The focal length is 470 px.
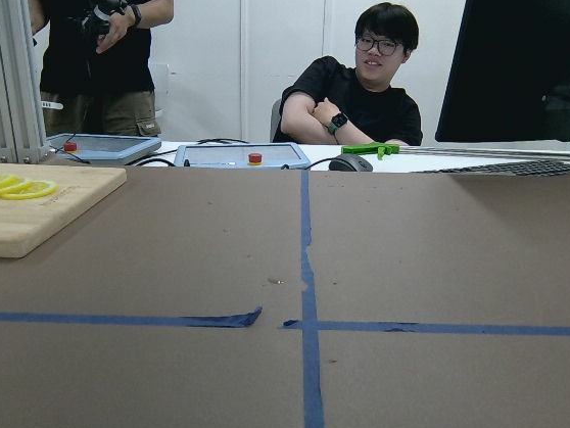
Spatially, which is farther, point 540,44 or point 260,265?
point 540,44

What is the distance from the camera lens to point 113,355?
28.0 cm

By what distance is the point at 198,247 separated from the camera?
426 millimetres

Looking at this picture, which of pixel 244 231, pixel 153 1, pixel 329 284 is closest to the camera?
pixel 329 284

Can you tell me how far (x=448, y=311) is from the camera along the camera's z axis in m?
0.33

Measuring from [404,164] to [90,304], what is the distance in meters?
0.95

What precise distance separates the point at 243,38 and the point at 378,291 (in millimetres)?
2277

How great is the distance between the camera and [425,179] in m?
0.66

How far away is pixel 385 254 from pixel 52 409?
0.28m

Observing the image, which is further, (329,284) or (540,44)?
(540,44)

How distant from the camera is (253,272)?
1.258ft

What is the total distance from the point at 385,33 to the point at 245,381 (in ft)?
4.49

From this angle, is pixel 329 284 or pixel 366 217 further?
pixel 366 217

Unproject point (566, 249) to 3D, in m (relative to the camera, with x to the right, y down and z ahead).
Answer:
(0.262, 0.033, 0.437)

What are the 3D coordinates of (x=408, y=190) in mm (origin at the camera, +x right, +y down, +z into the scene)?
(158, -30, 606)

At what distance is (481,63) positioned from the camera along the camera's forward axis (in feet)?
2.25

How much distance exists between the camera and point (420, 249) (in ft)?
1.42

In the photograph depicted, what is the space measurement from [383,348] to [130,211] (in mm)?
327

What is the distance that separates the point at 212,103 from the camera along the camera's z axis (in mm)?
2515

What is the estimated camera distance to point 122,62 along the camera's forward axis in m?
1.60

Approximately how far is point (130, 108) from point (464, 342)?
156.6 cm

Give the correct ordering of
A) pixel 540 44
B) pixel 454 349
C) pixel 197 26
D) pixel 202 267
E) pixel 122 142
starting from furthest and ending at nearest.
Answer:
1. pixel 197 26
2. pixel 122 142
3. pixel 540 44
4. pixel 202 267
5. pixel 454 349

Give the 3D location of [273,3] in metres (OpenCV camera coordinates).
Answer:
(-0.059, -1.053, 2.353)
